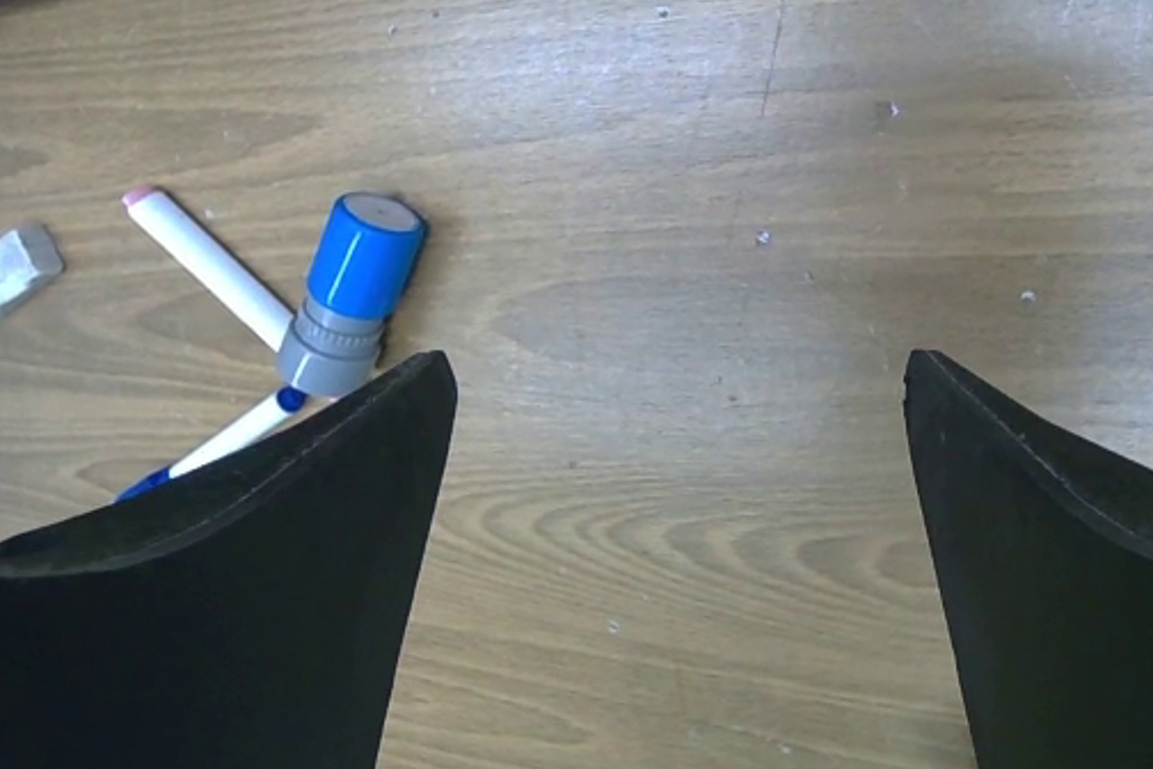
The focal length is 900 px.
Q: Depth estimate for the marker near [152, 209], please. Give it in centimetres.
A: It's roughly 31.3 cm from the lens.
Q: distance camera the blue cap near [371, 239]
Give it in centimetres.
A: Looks like 26.5 cm.
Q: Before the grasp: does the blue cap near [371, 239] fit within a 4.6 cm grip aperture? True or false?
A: true
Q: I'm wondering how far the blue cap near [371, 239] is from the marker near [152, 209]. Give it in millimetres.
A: That's roughly 109 mm.
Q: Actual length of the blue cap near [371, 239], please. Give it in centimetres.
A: Around 3.8 cm, longest side.
